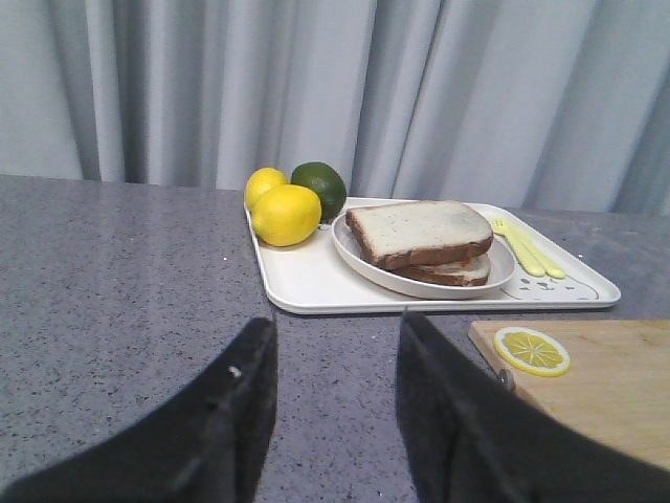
The spot at pixel (93, 271) or the spot at pixel (584, 82), farther from camera? Tell me briefly.
Answer: Farther: the spot at pixel (584, 82)
Find the depth of the spot at pixel (451, 363). Tell me briefly.
Answer: About 9.2 centimeters.
How far is the spot at pixel (449, 458) from where the picture was taken? Tell me briefly.
Answer: It's roughly 8.1 centimeters from the lens.
What's the camera depth reading for the spot at pixel (595, 349)? Tell me briefly.
Answer: Somewhere near 43.7 centimeters.
Where along the depth axis is the spot at pixel (261, 438), counting from the camera? Tell me briefly.
Answer: Its depth is about 9.7 centimeters.
How far are the spot at pixel (584, 82) and the spot at pixel (73, 111) from each other? Tell me briefly.
Answer: approx 70.8 centimeters
